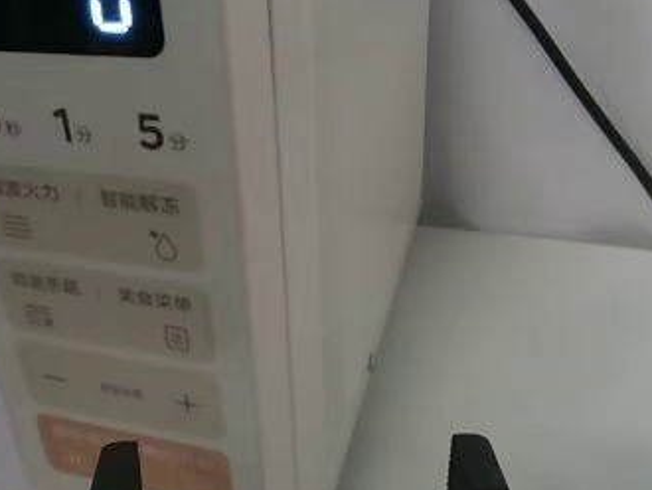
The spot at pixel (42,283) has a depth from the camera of 0.191 meters.
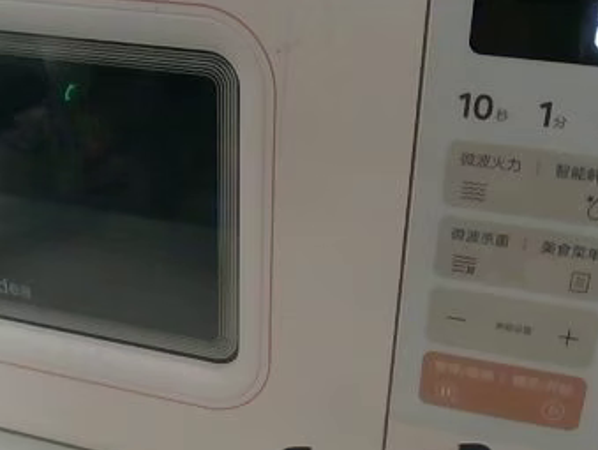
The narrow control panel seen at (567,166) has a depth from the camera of 0.216 meters.
